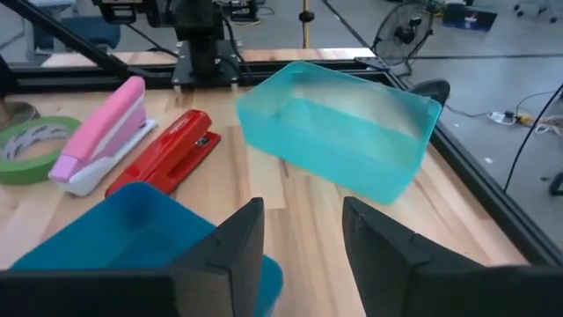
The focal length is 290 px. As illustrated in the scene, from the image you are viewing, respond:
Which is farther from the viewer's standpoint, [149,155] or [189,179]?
[189,179]

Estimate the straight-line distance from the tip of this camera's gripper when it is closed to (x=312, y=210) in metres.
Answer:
0.244

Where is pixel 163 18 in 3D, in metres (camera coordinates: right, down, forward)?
(-0.141, -0.173, 0.344)

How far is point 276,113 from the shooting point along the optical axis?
501 millimetres

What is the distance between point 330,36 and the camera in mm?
3008

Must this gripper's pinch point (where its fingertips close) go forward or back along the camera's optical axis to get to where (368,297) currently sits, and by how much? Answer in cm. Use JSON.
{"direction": "back", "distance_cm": 2.7}

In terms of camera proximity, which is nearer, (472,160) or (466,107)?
(472,160)

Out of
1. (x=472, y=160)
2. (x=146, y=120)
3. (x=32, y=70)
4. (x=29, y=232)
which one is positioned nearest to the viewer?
(x=29, y=232)

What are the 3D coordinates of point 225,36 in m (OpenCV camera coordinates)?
(-0.129, -0.299, 0.687)

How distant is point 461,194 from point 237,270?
0.402m

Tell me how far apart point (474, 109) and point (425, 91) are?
79.71 inches

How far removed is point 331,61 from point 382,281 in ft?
2.041

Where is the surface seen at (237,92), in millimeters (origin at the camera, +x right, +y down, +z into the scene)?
(-82, -132, 554)

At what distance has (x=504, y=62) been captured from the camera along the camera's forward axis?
8.920 ft

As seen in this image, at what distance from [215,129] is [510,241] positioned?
42.0 centimetres

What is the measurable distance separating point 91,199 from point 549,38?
4559 mm

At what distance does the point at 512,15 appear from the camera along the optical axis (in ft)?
12.382

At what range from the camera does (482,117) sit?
79.70 inches

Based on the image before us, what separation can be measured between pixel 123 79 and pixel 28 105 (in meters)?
0.151

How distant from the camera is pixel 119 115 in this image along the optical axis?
14.98 inches

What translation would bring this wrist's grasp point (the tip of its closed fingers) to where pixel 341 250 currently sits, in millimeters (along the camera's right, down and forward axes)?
(58, 80, 200)

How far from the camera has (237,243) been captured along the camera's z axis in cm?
6.7

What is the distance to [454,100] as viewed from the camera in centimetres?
218.1

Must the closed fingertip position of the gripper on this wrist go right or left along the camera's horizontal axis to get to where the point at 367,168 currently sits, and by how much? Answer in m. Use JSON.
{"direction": "right", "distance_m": 0.094}

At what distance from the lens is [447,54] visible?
2.821m

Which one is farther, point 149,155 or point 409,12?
point 409,12

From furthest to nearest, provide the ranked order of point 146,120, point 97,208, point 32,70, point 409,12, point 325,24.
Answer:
point 325,24 → point 409,12 → point 32,70 → point 146,120 → point 97,208
